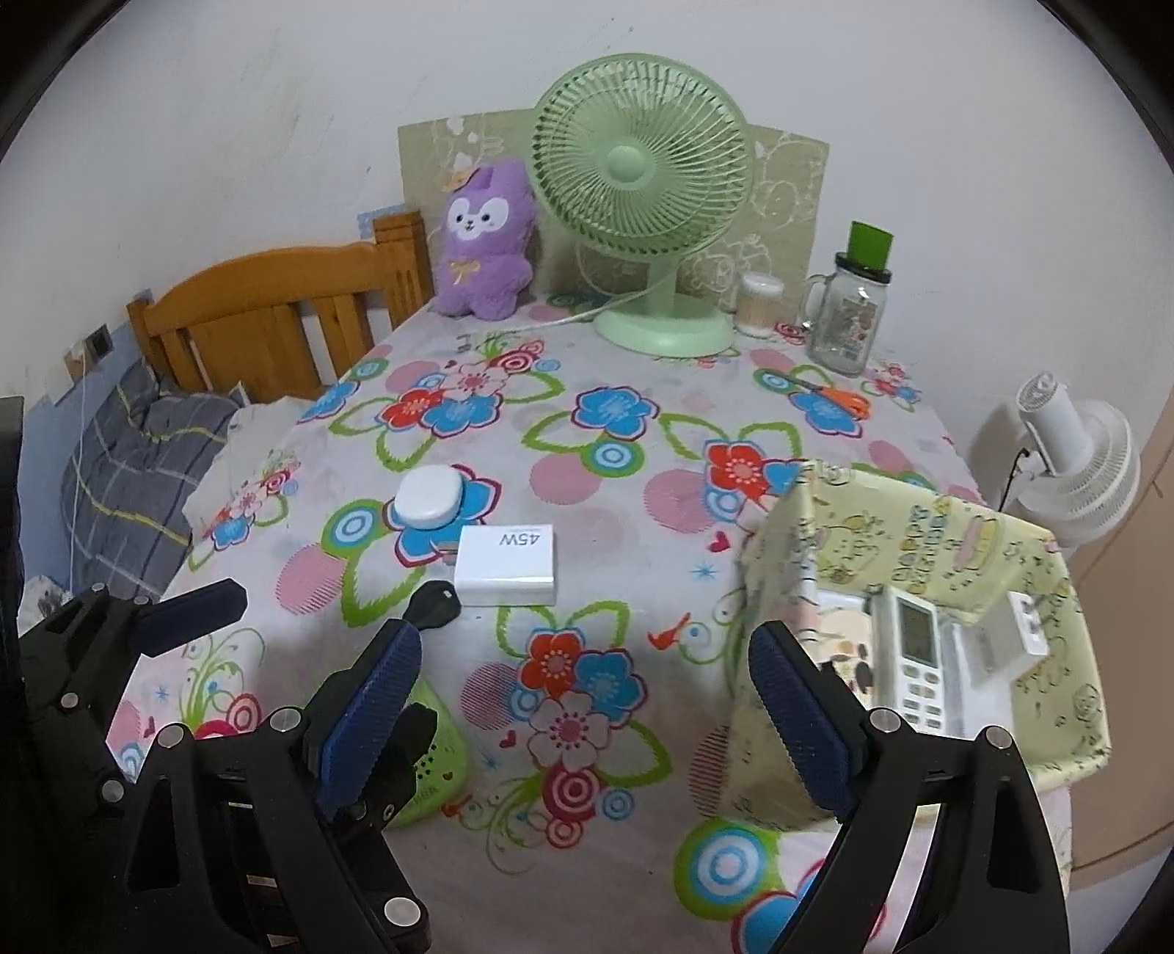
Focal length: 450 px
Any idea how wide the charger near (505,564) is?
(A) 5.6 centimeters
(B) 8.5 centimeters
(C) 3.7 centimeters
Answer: A
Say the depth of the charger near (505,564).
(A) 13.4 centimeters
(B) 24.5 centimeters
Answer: B
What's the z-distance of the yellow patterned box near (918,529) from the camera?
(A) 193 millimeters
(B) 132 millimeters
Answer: A
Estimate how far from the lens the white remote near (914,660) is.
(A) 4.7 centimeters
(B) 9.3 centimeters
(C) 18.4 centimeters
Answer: C
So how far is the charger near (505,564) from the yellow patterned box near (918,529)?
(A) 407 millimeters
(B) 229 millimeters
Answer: B
